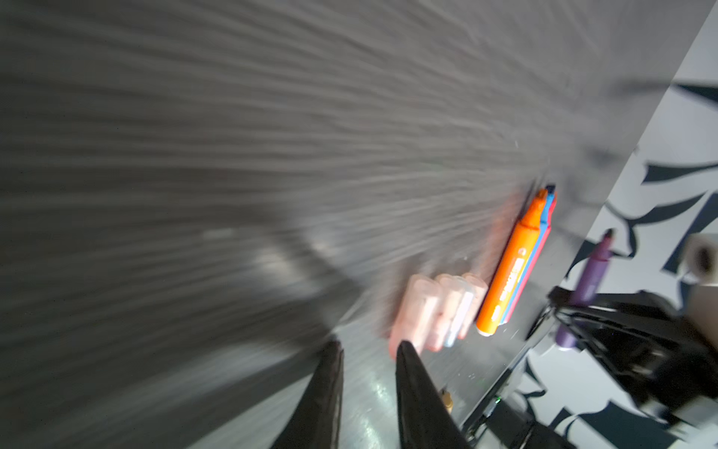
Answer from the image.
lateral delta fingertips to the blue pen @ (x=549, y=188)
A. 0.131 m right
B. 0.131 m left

A

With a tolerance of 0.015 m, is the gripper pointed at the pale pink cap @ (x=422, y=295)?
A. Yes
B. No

B

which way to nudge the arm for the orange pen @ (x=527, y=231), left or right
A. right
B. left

A

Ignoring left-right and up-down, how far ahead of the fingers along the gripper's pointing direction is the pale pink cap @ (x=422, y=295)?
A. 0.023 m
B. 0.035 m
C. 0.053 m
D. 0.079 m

A

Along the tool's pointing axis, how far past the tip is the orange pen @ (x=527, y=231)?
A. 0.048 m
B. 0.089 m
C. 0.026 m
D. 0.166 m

B

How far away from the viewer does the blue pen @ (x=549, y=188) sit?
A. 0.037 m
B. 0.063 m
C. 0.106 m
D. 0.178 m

D

